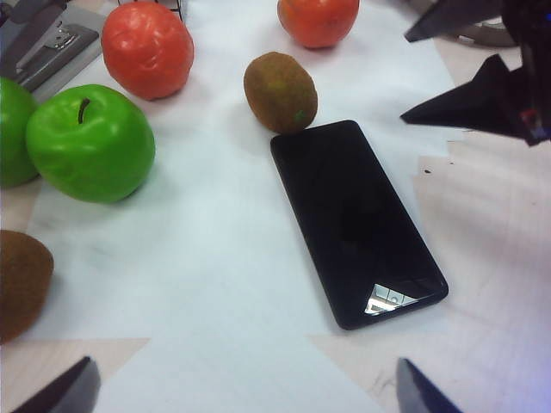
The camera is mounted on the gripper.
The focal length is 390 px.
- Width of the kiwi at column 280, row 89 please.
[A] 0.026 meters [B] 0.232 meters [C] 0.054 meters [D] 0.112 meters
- C
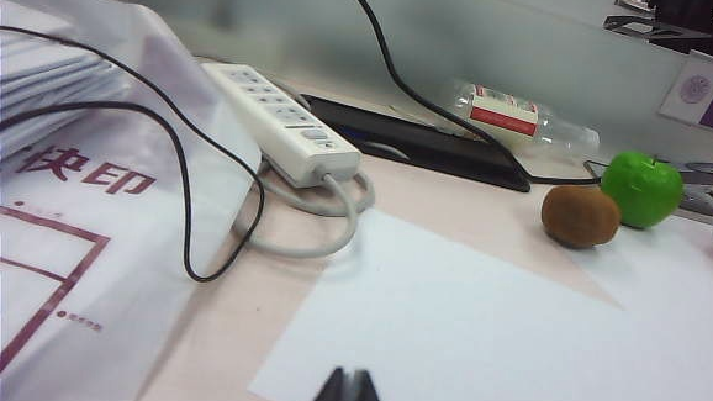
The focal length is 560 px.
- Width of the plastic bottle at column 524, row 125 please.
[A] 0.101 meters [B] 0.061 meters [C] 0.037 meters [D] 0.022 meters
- B
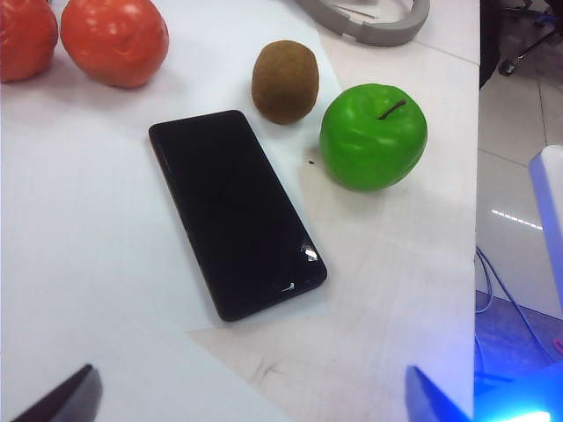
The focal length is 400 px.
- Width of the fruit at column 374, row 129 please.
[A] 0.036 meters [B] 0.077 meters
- B
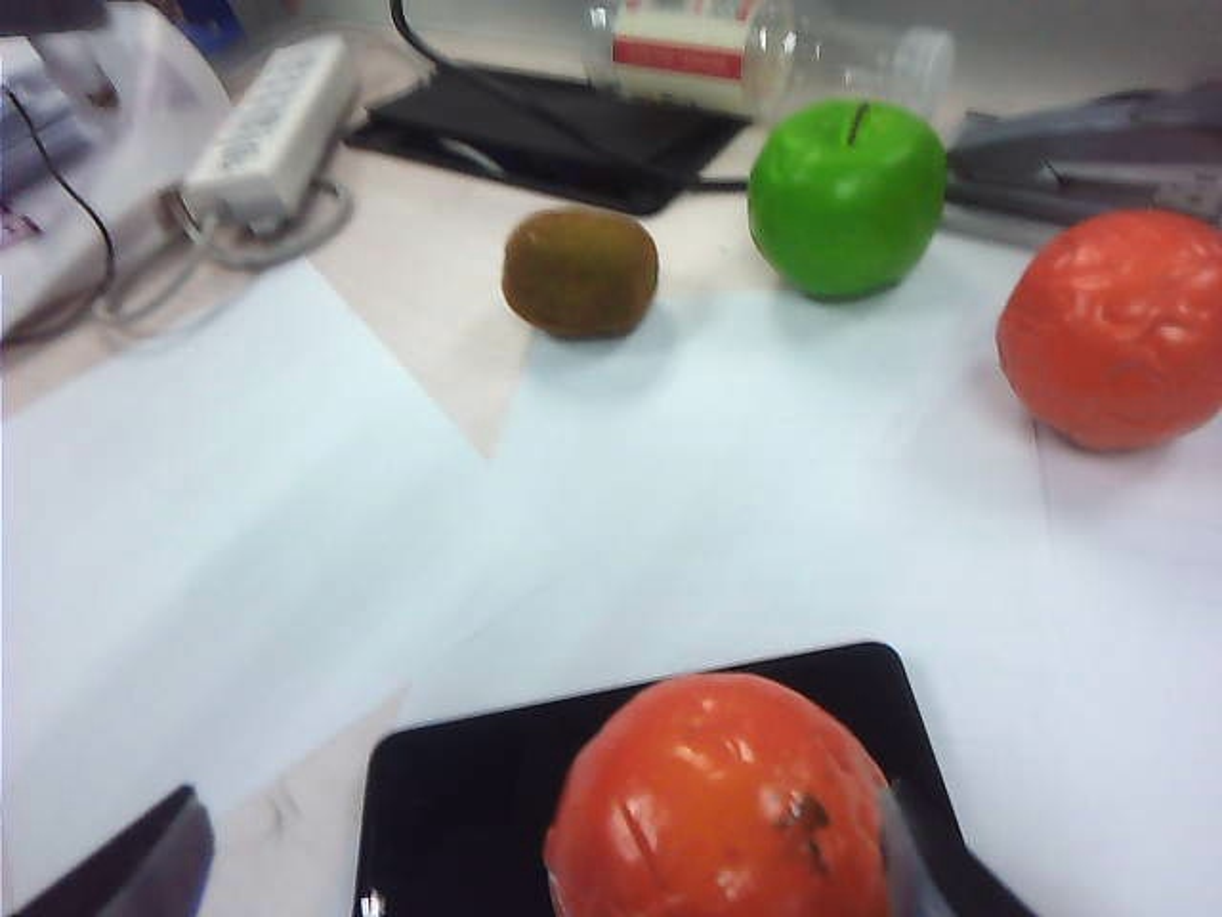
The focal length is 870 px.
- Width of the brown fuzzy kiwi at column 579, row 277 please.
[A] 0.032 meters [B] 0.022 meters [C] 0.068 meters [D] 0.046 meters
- C
